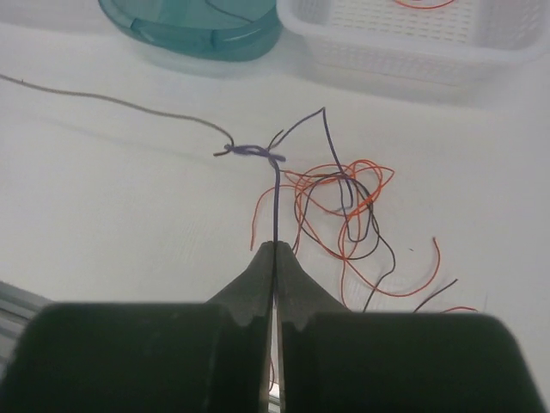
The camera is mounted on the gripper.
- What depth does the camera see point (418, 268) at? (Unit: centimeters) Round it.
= 38
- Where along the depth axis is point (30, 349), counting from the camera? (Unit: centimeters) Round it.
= 3
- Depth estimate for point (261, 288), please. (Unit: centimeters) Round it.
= 9
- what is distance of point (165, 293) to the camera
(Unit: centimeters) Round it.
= 40
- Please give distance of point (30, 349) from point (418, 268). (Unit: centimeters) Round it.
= 40
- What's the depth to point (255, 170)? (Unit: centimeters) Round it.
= 43
